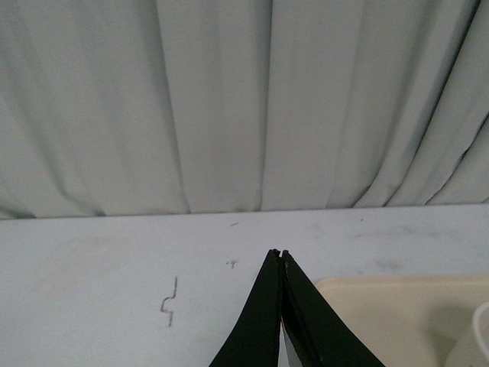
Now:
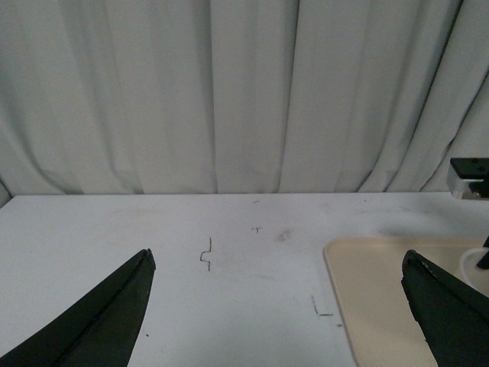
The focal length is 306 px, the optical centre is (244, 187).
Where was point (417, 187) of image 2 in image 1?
[423, 200]
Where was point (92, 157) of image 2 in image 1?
[34, 180]
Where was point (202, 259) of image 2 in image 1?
[163, 309]
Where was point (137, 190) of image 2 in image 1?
[98, 212]
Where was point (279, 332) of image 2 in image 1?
out of view
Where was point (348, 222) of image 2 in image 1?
[341, 250]
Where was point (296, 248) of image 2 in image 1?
hidden
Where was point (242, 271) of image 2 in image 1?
[210, 325]
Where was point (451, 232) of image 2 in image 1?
[464, 261]
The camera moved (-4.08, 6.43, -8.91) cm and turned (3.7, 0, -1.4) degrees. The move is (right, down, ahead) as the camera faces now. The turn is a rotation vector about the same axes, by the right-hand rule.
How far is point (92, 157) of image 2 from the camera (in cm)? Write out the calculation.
Match in image 1: (34, 180)
Lens distortion: small
With the camera's turn undone = (34, 180) rotated by (-3.7, 0, 1.4) degrees = (34, 195)
Disparity in x = 34 − 92 = -58 px
Pixels from centre = 34 − 244 = -210 px
Depth = (focal length × move right − pixels from centre × move ahead) / disparity = (306 × (-4.08) − (-210) × (-8.91)) / (-58) = (-1248.48 − 1871.1) / (-58) = -3119.58 / (-58) = 53.8 cm
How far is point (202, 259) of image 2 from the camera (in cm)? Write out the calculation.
Match in image 1: (163, 309)
Lens distortion: small
With the camera's turn undone = (163, 309) rotated by (-3.7, 0, 1.4) degrees = (157, 330)
Disparity in y = 330 − 259 = 71 px
Pixels from centre = 330 − 187 = 143 px
Depth = (focal length × move down − pixels from centre × move ahead) / disparity = (306 × 6.43 − 143 × (-8.91)) / 71 = (1967.58 − (-1274.13)) / 71 = 3241.71 / 71 = 45.7 cm
